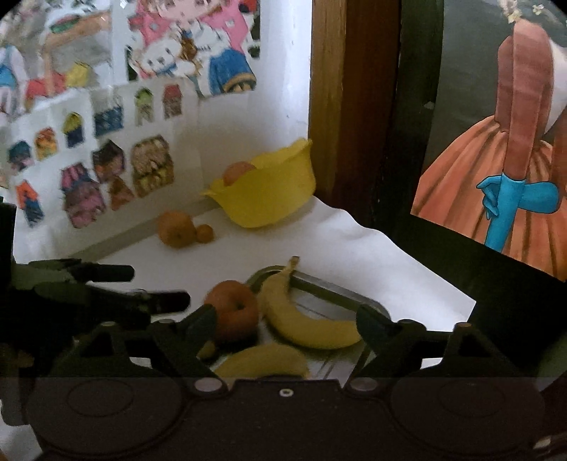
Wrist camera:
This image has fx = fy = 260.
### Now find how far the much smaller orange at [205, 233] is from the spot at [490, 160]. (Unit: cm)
69.4 centimetres.

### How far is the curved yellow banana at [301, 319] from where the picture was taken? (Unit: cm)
29.1 centimetres.

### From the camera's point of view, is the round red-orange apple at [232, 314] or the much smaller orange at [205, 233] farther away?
The much smaller orange.

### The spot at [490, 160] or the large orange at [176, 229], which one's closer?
The large orange at [176, 229].

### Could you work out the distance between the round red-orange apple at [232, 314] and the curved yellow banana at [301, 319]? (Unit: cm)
7.7 centimetres.

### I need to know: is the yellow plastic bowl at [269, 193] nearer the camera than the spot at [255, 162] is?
Yes.

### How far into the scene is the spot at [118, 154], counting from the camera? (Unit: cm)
35.8 centimetres.

